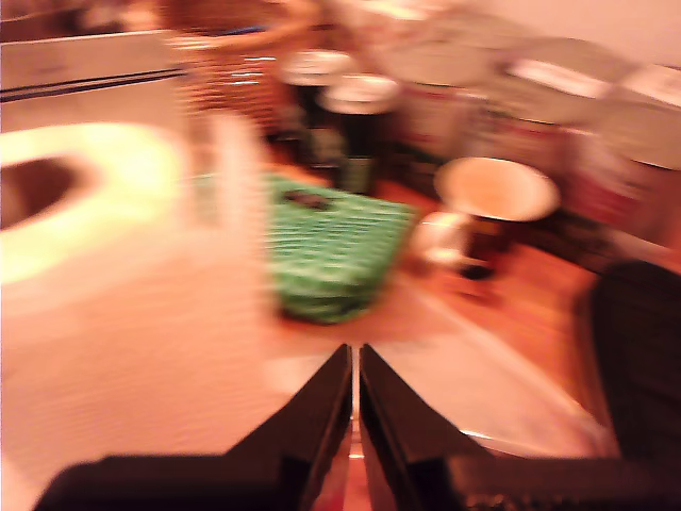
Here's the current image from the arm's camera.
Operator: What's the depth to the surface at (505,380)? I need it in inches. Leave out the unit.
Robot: 14.2
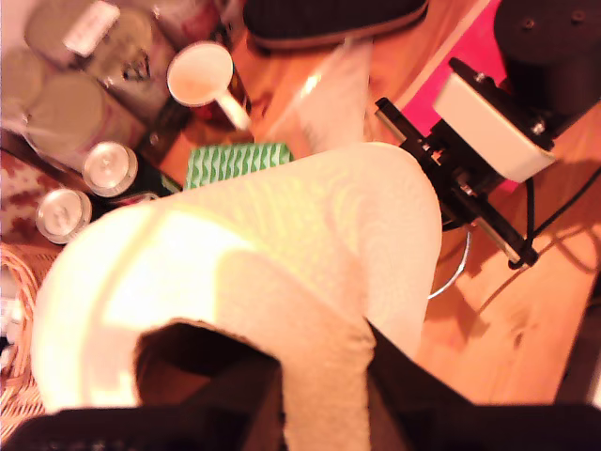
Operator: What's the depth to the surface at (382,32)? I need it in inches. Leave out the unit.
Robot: 21.8
